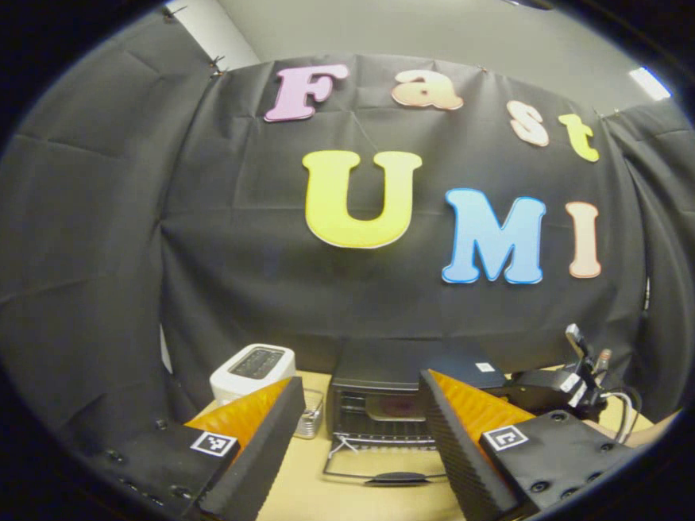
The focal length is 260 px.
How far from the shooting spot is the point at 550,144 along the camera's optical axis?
2.056 ft

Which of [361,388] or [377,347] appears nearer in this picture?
[361,388]

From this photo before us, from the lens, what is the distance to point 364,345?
22.94 inches

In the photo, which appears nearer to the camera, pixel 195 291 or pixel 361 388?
pixel 361 388

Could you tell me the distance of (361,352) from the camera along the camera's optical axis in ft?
1.768

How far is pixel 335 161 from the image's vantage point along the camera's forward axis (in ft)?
2.324

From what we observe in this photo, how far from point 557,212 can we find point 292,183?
0.895 m

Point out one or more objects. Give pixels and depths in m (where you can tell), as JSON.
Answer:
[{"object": "door", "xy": [385, 468]}, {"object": "white toaster", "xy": [252, 369], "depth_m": 0.469}]

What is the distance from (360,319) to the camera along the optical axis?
0.727 metres

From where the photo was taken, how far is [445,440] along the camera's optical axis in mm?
77

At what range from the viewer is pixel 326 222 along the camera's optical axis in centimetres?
71.4

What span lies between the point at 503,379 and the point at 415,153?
720mm

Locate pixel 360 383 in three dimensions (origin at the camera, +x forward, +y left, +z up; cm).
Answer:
(40.2, -2.1, -24.7)

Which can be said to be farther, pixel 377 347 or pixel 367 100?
pixel 367 100

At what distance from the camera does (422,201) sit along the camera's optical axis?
0.697 metres

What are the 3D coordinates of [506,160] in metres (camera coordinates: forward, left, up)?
(0.656, -0.519, 0.380)

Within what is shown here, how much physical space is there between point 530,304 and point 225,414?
0.883 meters

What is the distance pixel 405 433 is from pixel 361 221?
62.8 cm
